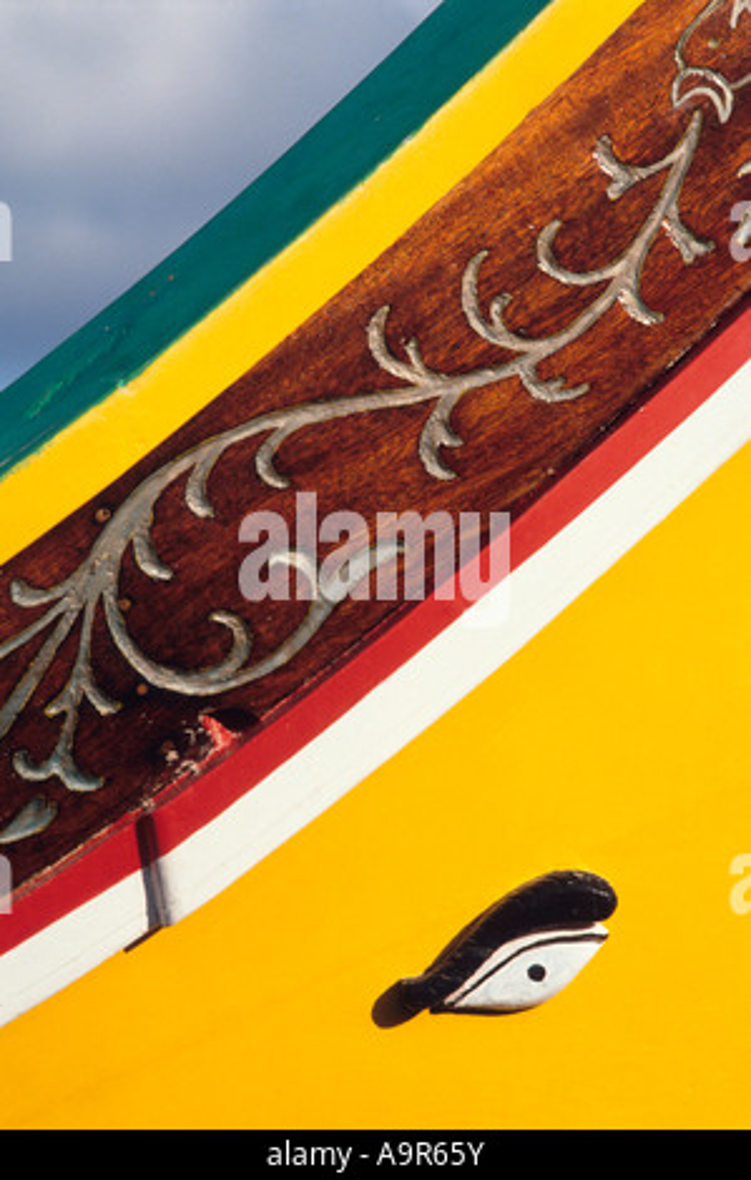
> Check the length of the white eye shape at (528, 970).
11.5 cm
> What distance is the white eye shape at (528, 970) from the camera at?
119.7 cm
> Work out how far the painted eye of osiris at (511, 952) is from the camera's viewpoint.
119.3 cm
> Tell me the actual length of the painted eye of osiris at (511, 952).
17.1 cm
